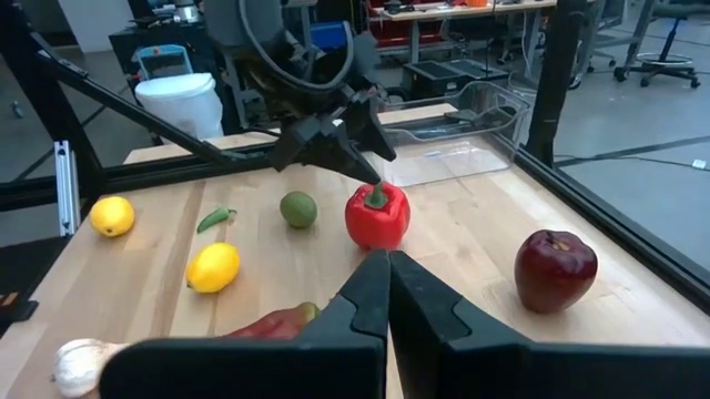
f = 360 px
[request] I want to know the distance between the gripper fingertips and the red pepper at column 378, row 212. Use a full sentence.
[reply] From the end effector fingertips to the red pepper at column 378, row 212 it is 12 inches.
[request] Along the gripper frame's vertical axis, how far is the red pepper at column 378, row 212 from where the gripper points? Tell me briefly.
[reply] It's 4 inches down.
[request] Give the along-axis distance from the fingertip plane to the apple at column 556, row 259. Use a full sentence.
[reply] The apple at column 556, row 259 lies ahead of the gripper tips, along the gripper axis, by 8 inches.
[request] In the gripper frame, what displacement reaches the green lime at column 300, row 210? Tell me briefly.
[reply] Go 4 inches left, 5 inches down and 14 inches forward.
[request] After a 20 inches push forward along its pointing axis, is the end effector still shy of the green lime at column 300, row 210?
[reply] nope
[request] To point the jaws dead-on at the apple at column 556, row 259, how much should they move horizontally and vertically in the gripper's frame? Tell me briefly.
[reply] You'd move 7 inches right and 4 inches down.
